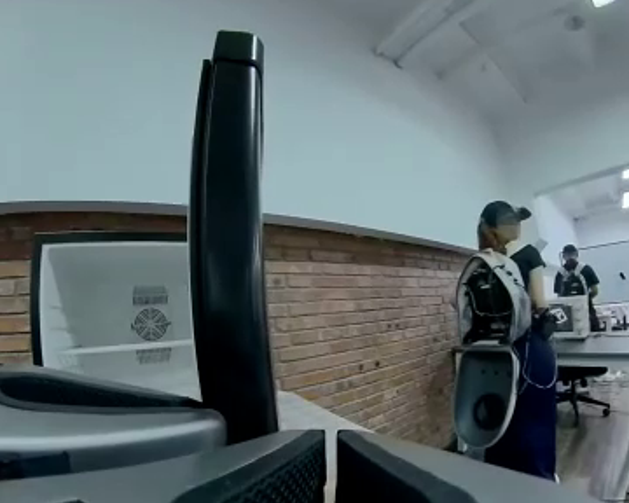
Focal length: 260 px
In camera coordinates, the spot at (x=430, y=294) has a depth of 60.1 inches.
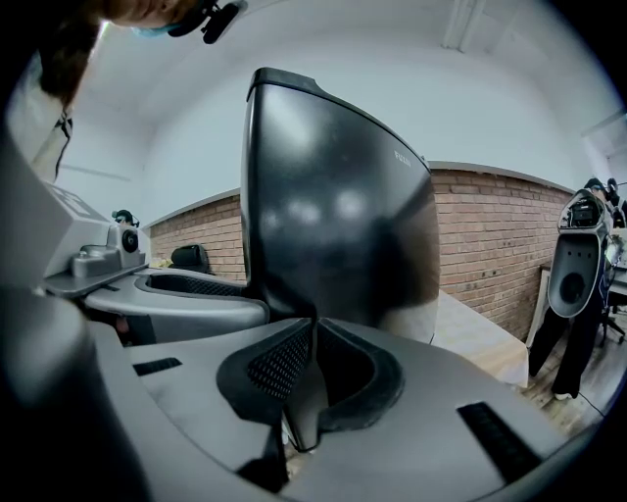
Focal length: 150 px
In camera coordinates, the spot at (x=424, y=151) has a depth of 23.3 inches.
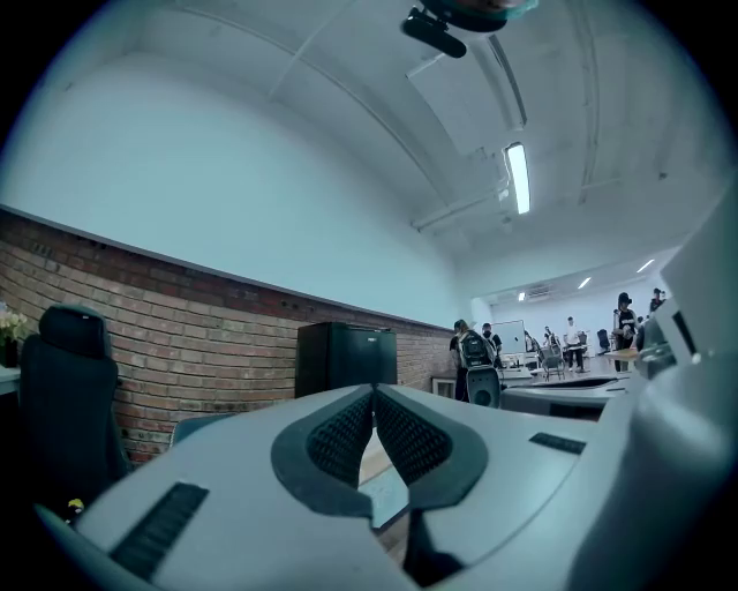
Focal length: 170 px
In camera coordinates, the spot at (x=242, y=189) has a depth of 30.2 inches.
